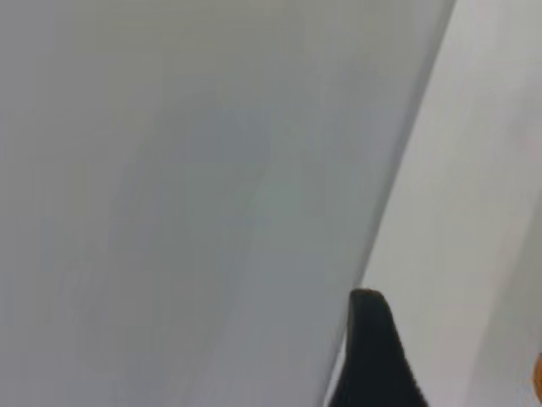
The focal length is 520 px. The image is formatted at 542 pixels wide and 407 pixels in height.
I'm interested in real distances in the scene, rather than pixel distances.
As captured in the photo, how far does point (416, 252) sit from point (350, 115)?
196mm

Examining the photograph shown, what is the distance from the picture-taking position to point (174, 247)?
60.6 centimetres

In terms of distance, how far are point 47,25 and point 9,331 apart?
0.318m

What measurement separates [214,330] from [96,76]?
1.070 ft

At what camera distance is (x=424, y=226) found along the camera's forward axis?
2.220 ft

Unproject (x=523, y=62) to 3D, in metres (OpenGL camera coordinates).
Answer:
(0.307, 0.184, -0.652)

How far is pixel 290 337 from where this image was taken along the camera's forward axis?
0.697 metres

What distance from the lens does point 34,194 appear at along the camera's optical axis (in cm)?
53.9

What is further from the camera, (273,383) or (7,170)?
(273,383)

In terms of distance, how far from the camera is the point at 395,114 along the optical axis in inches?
27.40

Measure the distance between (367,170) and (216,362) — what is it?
0.318 meters

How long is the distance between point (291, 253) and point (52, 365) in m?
0.305

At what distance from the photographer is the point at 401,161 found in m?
0.724

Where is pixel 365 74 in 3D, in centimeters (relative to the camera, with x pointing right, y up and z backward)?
(11.3, 17.3, -66.4)

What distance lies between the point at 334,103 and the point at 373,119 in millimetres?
63

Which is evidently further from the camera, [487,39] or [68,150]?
[487,39]

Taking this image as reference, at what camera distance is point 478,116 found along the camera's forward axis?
2.195ft

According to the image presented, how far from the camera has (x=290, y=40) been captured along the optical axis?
614 mm

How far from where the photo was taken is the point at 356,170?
2.257 feet

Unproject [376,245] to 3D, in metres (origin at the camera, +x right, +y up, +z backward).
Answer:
(0.137, -0.049, -0.715)
